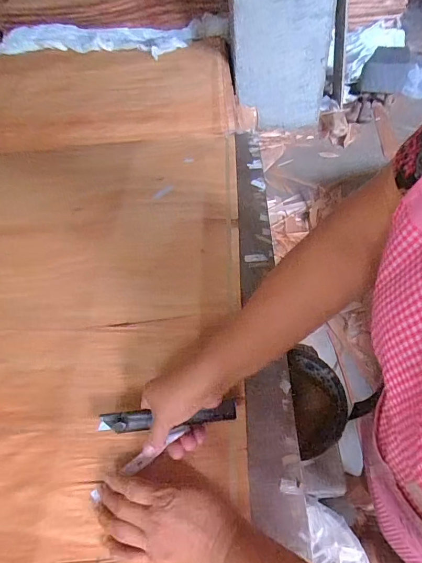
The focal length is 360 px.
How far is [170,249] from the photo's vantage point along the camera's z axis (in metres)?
0.597

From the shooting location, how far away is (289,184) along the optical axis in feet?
6.780

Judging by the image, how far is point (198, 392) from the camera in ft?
1.196

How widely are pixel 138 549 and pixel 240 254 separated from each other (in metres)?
0.404

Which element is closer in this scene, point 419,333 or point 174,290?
point 419,333

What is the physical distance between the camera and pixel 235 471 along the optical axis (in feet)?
1.312

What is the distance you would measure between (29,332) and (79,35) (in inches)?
96.56

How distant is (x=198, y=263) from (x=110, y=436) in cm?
27.7

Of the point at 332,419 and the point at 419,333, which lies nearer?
the point at 419,333

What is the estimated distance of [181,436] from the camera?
394 mm

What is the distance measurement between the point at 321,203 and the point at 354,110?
1028 millimetres

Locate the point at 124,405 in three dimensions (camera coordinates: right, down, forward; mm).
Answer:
(-105, 150, 440)

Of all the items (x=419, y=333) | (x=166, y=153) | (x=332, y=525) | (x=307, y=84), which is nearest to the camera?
(x=419, y=333)

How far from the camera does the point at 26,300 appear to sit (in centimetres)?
54.4

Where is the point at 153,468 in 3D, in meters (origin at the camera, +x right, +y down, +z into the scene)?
(-0.062, 0.201, 0.393)

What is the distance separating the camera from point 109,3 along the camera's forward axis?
2.184 meters

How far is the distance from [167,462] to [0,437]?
198 millimetres

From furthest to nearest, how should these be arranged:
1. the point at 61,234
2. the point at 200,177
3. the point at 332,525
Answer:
the point at 200,177 → the point at 61,234 → the point at 332,525

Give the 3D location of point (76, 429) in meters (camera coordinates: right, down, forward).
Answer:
(-0.155, 0.170, 0.421)

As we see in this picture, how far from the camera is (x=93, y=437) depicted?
41.6 cm

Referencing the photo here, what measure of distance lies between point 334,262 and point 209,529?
10.57 inches

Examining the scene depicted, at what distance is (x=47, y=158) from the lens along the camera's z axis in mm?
810

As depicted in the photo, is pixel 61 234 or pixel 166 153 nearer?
pixel 61 234
